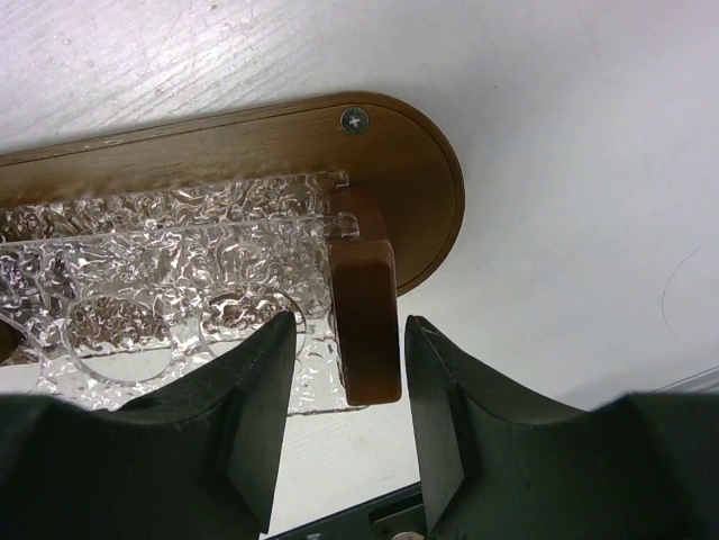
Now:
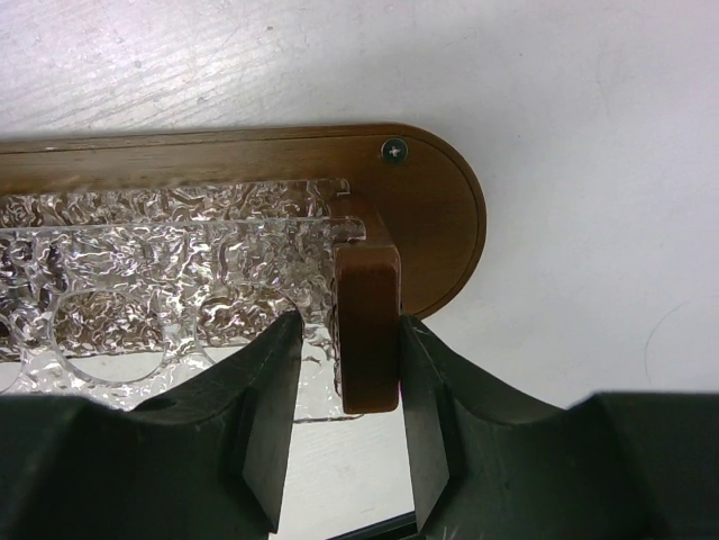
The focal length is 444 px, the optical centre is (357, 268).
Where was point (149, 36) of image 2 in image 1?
[96, 33]
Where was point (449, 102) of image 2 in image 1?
[414, 60]
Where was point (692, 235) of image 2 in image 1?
[705, 171]
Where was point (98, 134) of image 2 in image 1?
[66, 139]
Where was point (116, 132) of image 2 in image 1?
[82, 135]
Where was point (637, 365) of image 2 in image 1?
[654, 315]
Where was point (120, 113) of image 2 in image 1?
[83, 115]
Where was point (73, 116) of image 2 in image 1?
[39, 125]
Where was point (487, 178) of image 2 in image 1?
[465, 136]
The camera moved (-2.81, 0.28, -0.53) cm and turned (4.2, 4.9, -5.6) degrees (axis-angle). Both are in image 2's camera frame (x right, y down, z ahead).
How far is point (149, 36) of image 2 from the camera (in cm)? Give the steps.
Match in image 1: (96, 33)
Lens distortion: small
Corrected for the turn = (96, 33) rotated by (-4.2, -4.9, 5.6) degrees = (77, 36)
Disparity in x = 77 − 149 = -72 px
Pixels from centre = 77 − 357 = -280 px
Depth = (focal length × move right − pixels from centre × move ahead) / disparity = (444 × (-2.81) − (-280) × (-0.53)) / (-72) = (-1247.64 − 148.4) / (-72) = -1396.04 / (-72) = 19.4 cm
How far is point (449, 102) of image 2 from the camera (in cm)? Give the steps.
Match in image 1: (414, 60)
Lens distortion: small
Corrected for the turn = (414, 60) rotated by (-4.2, -4.9, 5.6) degrees = (392, 104)
Disparity in x = 392 − 449 = -57 px
Pixels from centre = 392 − 357 = 35 px
Depth = (focal length × move right − pixels from centre × move ahead) / disparity = (444 × (-2.81) − 35 × (-0.53)) / (-57) = (-1247.64 − (-18.55)) / (-57) = -1229.09 / (-57) = 21.6 cm
